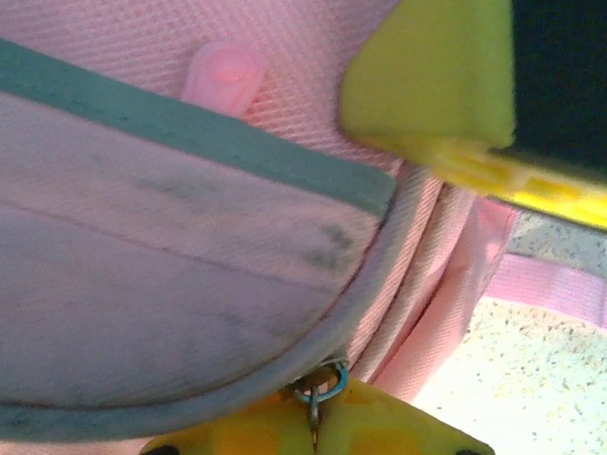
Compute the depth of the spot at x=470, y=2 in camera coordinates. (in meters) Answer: Around 0.061 m
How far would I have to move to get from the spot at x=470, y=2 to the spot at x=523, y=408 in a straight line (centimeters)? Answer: Around 21.8 cm
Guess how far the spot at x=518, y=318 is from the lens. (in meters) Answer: Around 0.222 m
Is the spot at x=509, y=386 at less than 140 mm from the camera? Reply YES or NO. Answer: NO
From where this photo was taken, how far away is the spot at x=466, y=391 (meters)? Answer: Around 0.213 m
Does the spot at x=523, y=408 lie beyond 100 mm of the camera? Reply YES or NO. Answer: YES
